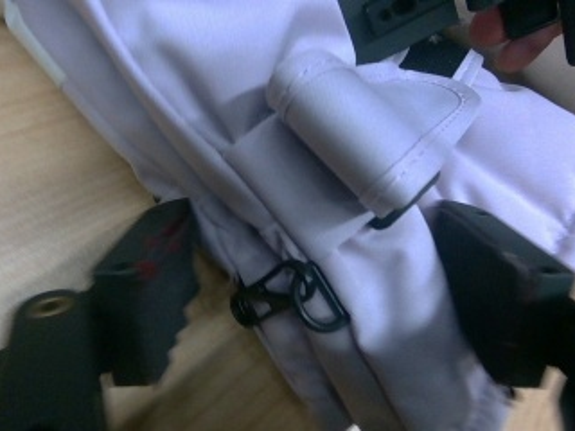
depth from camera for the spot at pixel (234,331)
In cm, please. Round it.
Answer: 10 cm
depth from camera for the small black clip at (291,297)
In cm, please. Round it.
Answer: 8 cm
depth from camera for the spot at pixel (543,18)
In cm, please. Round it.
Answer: 14 cm
